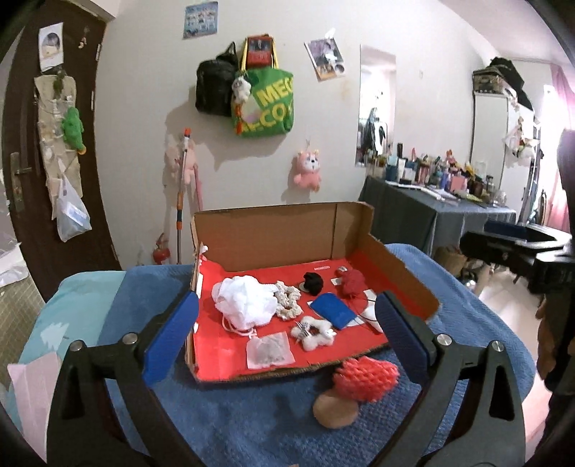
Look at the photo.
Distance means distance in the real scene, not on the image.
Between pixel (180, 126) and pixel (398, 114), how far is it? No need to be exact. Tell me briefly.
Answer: About 56 in.
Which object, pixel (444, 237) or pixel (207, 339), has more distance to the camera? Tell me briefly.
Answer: Farther: pixel (444, 237)
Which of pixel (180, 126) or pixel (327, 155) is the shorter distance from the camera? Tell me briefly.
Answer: Pixel (180, 126).
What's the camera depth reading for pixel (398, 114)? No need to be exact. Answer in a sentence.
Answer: Its depth is about 50 in.
